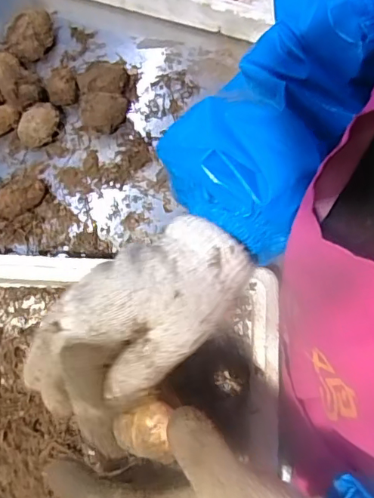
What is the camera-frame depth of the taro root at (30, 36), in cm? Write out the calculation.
Opposite edges: (30, 9), (30, 64)
Actual size across the view ≈ 6.6 cm
Size in pixels = 64 - 9 = 55 px
Focal length ≈ 500 px
Depth = focal length × actual size / size in pixels = 500 × 6.6 / 55 = 60.0 cm
